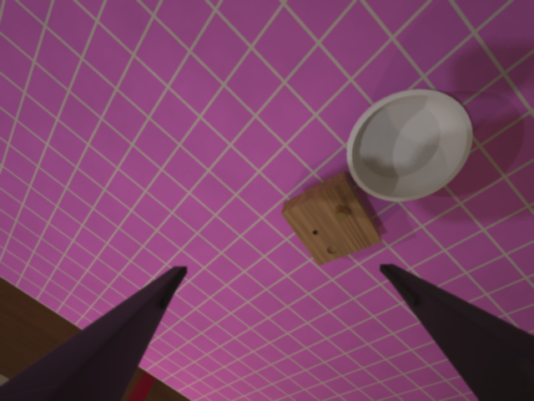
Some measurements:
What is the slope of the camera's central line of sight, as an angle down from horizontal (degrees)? ~61 deg
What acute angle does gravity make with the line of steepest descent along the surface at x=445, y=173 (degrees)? ~9 deg
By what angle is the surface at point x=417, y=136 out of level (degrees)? ~0 deg
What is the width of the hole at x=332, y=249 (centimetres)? ~1.2 cm
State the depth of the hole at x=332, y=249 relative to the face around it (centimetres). ~0.4 cm
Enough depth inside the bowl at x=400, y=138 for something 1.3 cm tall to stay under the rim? yes
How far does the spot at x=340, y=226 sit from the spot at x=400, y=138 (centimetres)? ~10.6 cm
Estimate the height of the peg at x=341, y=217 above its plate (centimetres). ~1.7 cm
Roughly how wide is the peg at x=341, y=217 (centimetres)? ~1.0 cm
